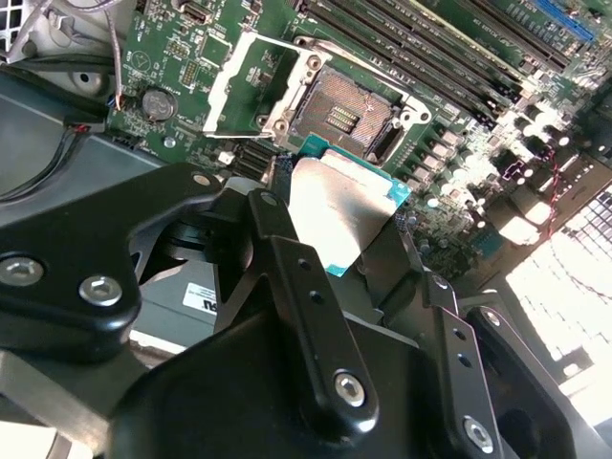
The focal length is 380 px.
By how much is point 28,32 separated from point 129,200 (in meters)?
0.24

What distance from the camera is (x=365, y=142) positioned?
0.26 metres

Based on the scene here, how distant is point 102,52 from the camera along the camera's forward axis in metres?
0.25

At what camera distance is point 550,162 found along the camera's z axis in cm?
26.1

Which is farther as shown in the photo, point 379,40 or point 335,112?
point 335,112

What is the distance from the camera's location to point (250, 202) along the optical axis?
109 mm

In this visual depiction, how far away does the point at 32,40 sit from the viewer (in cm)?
24.9

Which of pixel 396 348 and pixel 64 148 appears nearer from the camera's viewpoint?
pixel 396 348

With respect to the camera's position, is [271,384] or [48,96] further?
[48,96]

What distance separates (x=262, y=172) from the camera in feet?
0.92

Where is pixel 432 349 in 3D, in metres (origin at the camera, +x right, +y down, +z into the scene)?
(0.030, 0.029, 0.089)

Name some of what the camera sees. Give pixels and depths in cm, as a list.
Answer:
- cpu cover [243, 80]: 24.5 cm

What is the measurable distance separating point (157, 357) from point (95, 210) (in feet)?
0.37

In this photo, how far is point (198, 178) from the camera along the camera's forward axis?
10.5 centimetres

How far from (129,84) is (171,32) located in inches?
1.82

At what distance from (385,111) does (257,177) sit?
0.334 ft

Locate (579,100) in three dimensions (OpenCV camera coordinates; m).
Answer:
(0.181, -0.084, 0.247)

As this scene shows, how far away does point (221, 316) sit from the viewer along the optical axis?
0.343 feet
